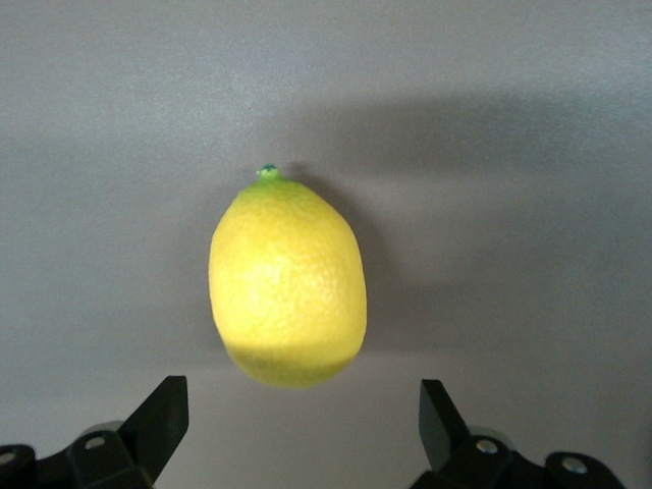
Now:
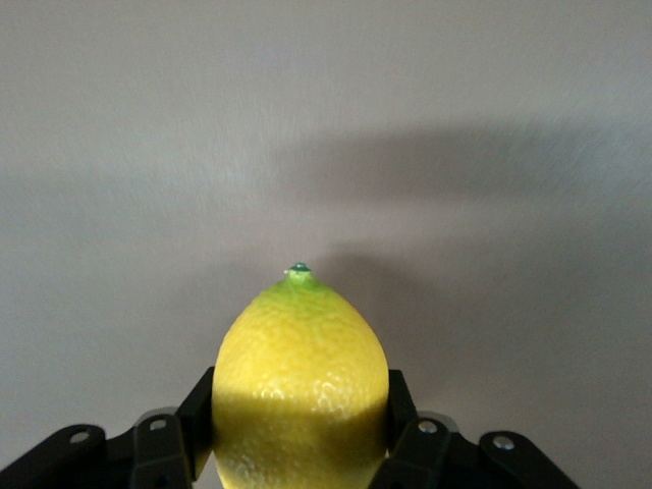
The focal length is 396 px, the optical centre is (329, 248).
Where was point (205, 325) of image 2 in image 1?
[162, 176]
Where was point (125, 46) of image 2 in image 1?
out of view
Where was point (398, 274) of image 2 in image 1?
[370, 115]
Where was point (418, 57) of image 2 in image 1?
out of view
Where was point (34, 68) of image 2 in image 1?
out of view
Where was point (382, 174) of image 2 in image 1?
out of view
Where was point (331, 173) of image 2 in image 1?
out of view
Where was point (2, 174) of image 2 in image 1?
out of view
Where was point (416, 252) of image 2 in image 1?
[389, 89]
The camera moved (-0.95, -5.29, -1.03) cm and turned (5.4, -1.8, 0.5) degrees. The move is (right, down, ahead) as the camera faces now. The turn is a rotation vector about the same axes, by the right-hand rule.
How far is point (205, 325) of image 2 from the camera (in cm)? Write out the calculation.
Match in image 1: (162, 176)
Lens distortion: small
Without the rotation = (162, 176) rotated by (-5.4, 1.8, -0.5) degrees = (178, 216)
Disparity in y = 216 - 325 = -109 px
Pixels from centre = 216 - 248 = -32 px
Depth = (focal length * move down - pixels from centre * move ahead) / disparity = (396 * (-5.29) - (-32) * (-1.03)) / (-109) = (-2094.84 - 32.96) / (-109) = -2127.8 / (-109) = 19.5 cm
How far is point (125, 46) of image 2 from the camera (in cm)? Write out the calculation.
Match in image 1: out of view, so can't triangulate
Depth ≈ 17.0 cm
